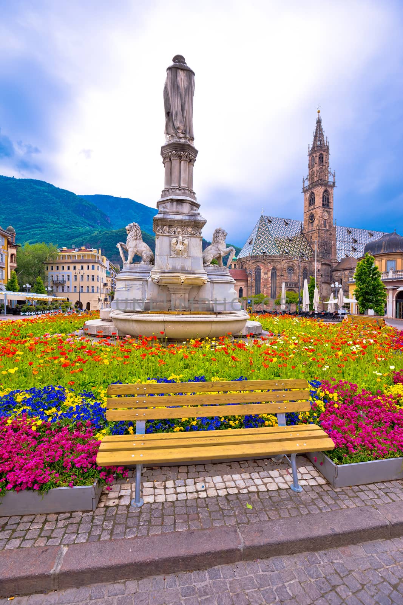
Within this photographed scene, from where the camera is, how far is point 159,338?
791cm

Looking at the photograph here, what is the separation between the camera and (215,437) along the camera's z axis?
2.91 m

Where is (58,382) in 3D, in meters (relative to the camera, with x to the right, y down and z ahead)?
(-2.38, 1.33, 4.78)

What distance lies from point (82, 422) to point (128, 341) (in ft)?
13.3

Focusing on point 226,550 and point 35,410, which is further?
point 35,410

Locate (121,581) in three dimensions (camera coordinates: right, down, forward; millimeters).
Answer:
(-581, 2013, 2074)

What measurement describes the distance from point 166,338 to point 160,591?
6.40m

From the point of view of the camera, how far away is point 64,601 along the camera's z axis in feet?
6.36

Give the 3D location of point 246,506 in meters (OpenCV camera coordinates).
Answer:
(0.42, 1.91, 2.69)

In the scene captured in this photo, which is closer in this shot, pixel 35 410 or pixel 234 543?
pixel 234 543

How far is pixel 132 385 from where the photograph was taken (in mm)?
3160

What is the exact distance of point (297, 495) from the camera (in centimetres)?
287

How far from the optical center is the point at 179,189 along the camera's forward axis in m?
12.8

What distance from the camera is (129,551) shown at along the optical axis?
214 centimetres

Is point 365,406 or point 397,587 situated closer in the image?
point 397,587

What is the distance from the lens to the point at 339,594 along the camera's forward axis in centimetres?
203

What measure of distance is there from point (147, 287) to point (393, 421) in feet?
32.2

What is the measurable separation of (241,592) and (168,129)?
14.9 metres

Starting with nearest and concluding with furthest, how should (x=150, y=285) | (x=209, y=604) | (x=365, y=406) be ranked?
(x=209, y=604) → (x=365, y=406) → (x=150, y=285)

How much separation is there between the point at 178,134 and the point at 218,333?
974 cm

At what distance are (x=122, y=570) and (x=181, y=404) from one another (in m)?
1.38

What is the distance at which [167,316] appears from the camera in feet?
25.0

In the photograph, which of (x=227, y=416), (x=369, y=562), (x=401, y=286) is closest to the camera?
(x=369, y=562)
